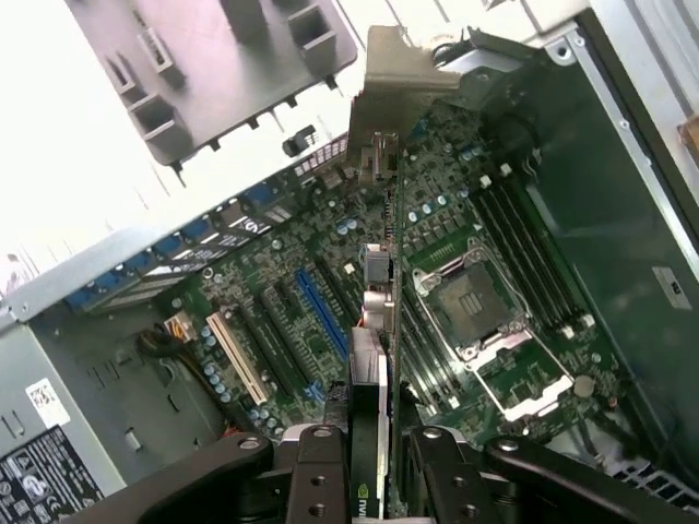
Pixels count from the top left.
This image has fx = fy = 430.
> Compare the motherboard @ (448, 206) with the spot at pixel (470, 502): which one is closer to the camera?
The spot at pixel (470, 502)
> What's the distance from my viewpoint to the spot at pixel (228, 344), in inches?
14.2in
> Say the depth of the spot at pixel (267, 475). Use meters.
0.095m
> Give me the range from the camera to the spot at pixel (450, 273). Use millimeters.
373mm
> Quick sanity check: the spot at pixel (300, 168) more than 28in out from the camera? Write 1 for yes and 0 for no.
0
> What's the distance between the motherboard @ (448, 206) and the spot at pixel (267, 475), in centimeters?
31.4cm
